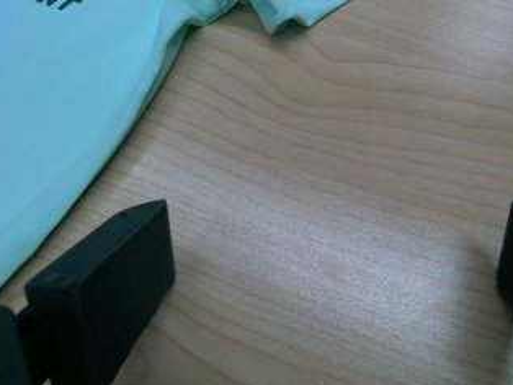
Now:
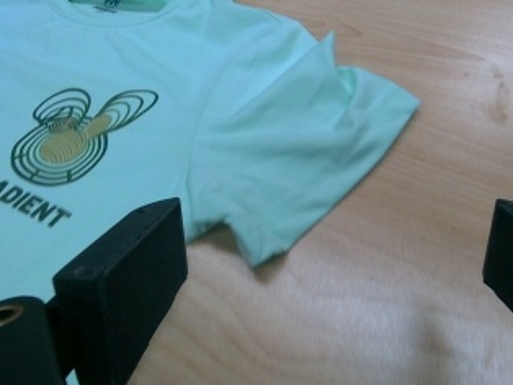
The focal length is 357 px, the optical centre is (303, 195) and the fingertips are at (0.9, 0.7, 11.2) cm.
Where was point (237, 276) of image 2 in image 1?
[259, 47]
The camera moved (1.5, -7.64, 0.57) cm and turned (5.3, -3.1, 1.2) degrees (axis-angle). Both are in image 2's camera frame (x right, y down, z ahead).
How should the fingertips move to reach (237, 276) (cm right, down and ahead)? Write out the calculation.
In image 1: (259, 47)
Lens distortion: small
Without the rotation = (259, 47) rotated by (-5.3, 3.1, -1.2) degrees = (277, 86)
Parallax in y = 86 - 276 = -190 px
Pixels from centre = 86 - 195 = -109 px
Depth = (focal length * move down - pixels from centre * move ahead) / parallax = (357 * (-7.64) - (-109) * 0.57) / (-190) = (-2727.48 - (-62.13)) / (-190) = -2665.35 / (-190) = 14.0 cm
Right of the camera = (x - centre x) * depth / focal length = (237 - 303) * 14.0 / 357 = -2.6 cm
Down from the camera = (y - centre y) * depth / focal length = (276 - 195) * 14.0 / 357 = 3.2 cm
From the fingertips = (right, down, depth) - fingertips = (-2.6, 3.2, 14.0) - (0.9, 0.7, 11.2) = (-3.5, 2.5, 2.8) cm
Between the fingers? no
